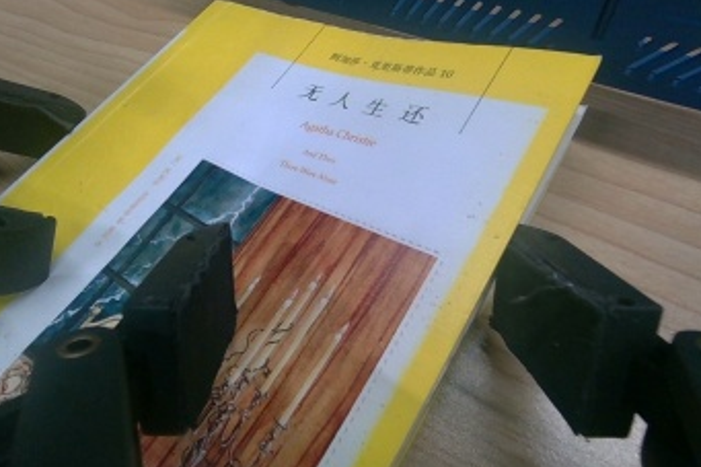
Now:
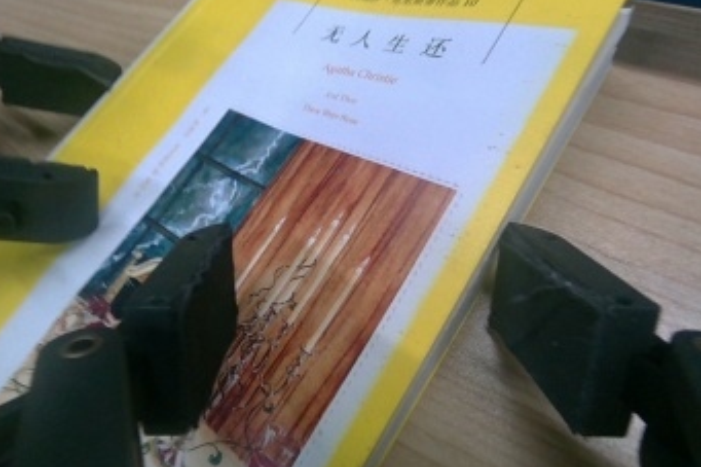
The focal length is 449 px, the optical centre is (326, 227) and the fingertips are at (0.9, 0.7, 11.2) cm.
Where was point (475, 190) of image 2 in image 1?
[456, 258]
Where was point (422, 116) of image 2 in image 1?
[401, 181]
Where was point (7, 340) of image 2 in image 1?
out of view
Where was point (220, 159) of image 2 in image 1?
[192, 211]
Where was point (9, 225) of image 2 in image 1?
out of view
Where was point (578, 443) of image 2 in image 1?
out of view
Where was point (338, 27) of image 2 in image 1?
[316, 86]
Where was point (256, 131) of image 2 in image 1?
[231, 185]
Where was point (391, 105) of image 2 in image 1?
[371, 168]
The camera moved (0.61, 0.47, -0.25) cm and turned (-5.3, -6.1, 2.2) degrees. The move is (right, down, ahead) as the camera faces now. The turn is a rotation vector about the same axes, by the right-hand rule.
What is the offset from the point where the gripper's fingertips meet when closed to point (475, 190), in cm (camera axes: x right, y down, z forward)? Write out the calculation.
Same point in image 1: (456, 258)
Lens distortion: small
Corrected for the turn = (456, 258) rotated by (5.3, 6.1, -2.2) degrees = (510, 211)
Parallax in x = 510 - 475 = 35 px
Pixels from centre = 510 - 326 = 184 px
Depth = (focal length * move right - pixels from centre * move ahead) / parallax = (449 * 0.61 - 184 * (-0.25)) / 35 = (273.89 - (-46)) / 35 = 319.89 / 35 = 9.1 cm
Right of the camera = (x - centre x) * depth / focal length = (475 - 326) * 9.1 / 449 = 3.0 cm
Down from the camera = (y - centre y) * depth / focal length = (190 - 227) * 9.1 / 449 = -0.7 cm
Offset = (right, down, depth) - fingertips = (3.0, -0.7, 9.1) - (0.9, 0.7, 11.2) = (2.1, -1.4, -2.1) cm
Between the fingers? no
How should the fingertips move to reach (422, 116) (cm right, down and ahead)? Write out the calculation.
Same point in image 1: (401, 181)
Lens distortion: small
Corrected for the turn = (401, 181) rotated by (5.3, 6.1, -2.2) degrees = (450, 133)
Parallax in x = 450 - 422 = 28 px
Pixels from centre = 450 - 326 = 124 px
Depth = (focal length * move right - pixels from centre * move ahead) / parallax = (449 * 0.61 - 124 * (-0.25)) / 28 = (273.89 - (-31)) / 28 = 304.89 / 28 = 10.9 cm
Right of the camera = (x - centre x) * depth / focal length = (422 - 326) * 10.9 / 449 = 2.3 cm
Down from the camera = (y - centre y) * depth / focal length = (116 - 227) * 10.9 / 449 = -2.7 cm
Offset = (right, down, depth) - fingertips = (2.3, -2.7, 10.9) - (0.9, 0.7, 11.2) = (1.4, -3.4, -0.3) cm
Between the fingers? no
